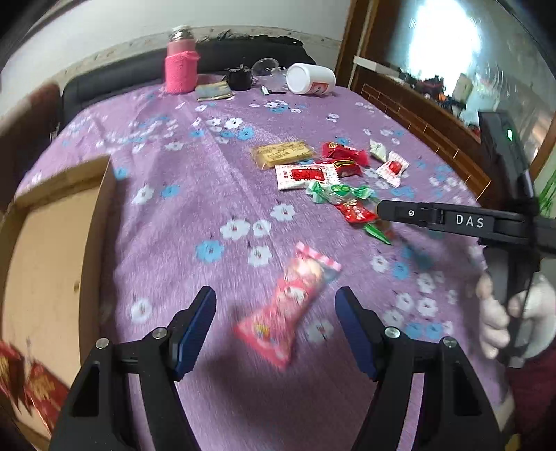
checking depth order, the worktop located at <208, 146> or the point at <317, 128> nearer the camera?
The worktop located at <208, 146>.

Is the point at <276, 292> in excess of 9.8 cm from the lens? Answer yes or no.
Yes.

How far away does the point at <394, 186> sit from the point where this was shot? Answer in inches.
10.6 in.

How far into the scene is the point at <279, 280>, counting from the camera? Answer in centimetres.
16.4 cm.

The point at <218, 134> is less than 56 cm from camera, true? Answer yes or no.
Yes.

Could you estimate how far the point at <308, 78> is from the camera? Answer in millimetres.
397 mm.

